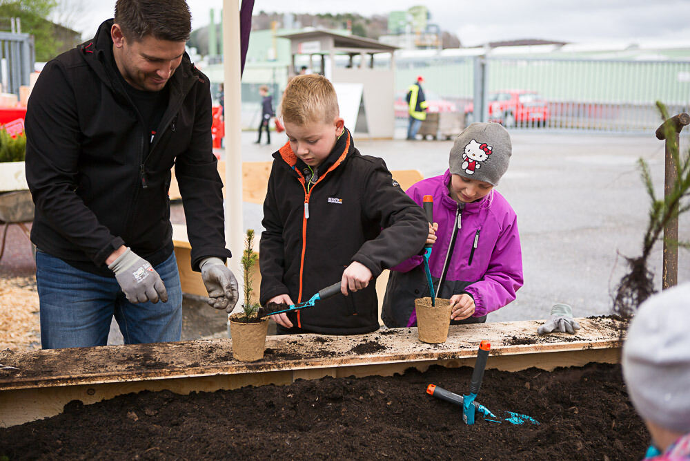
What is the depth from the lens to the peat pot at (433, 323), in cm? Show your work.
Edges: (430, 297), (430, 343)
True size across the line of sight ≈ 14.7 cm
Size in the image = 343 − 297 = 46 px
Focal length ≈ 590 px
Distance = focal length × true size ÷ size in the image = 590 × 14.7 ÷ 46 = 188.5 cm
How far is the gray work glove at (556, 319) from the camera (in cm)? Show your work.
Edges: (537, 328), (580, 328)
True size across the line of sight ≈ 14.7 cm
Size in the image = 580 − 537 = 43 px
Distance = focal length × true size ÷ size in the image = 590 × 14.7 ÷ 43 = 201.7 cm
